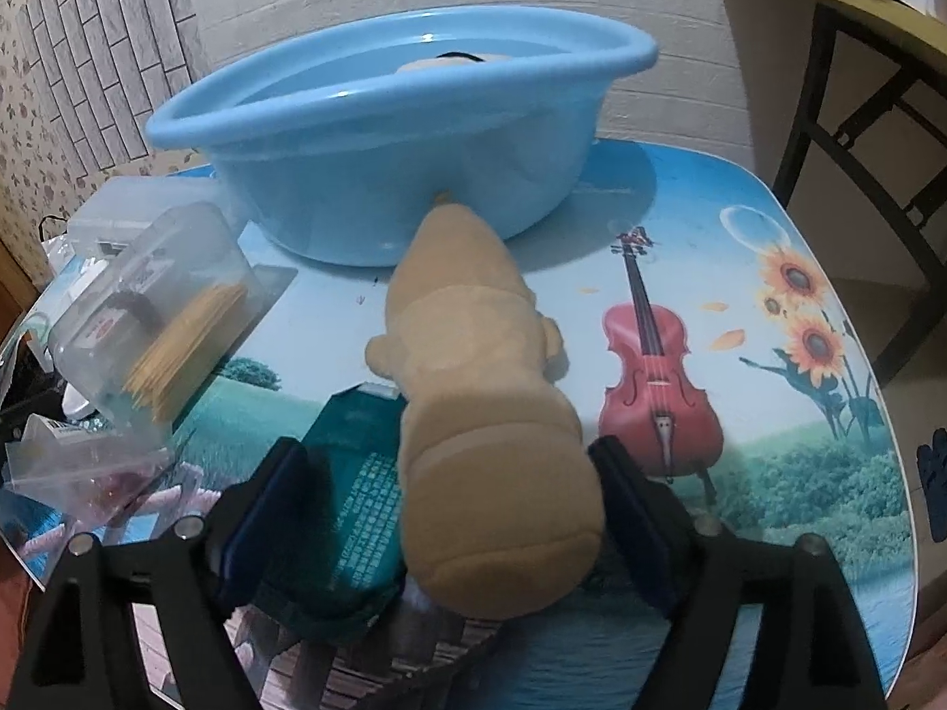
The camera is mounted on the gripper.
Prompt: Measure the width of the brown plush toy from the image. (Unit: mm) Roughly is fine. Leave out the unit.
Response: 37

